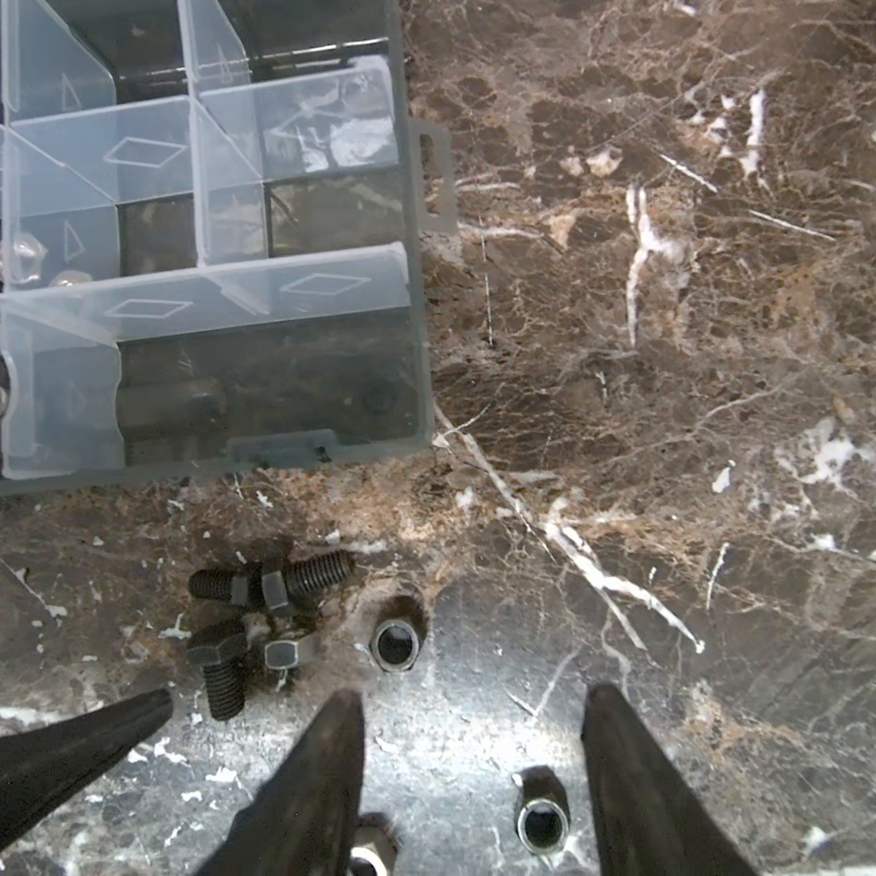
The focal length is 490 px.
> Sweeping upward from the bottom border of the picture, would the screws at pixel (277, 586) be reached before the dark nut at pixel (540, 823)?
no
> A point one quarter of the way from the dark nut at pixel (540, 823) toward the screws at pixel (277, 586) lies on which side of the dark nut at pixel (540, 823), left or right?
left
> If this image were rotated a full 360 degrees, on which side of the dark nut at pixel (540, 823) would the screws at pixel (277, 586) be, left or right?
left
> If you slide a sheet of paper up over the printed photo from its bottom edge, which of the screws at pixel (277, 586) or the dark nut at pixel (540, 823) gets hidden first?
the dark nut
